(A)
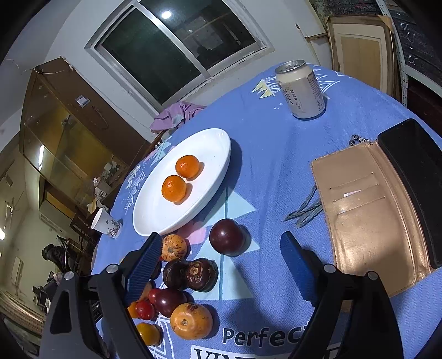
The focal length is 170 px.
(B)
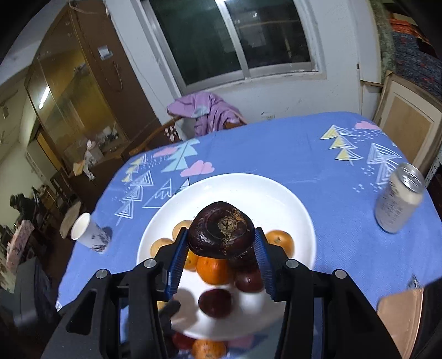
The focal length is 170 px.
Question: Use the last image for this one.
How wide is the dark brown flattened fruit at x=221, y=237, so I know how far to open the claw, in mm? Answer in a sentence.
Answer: The span of the dark brown flattened fruit at x=221, y=237 from edge to edge is 45 mm.

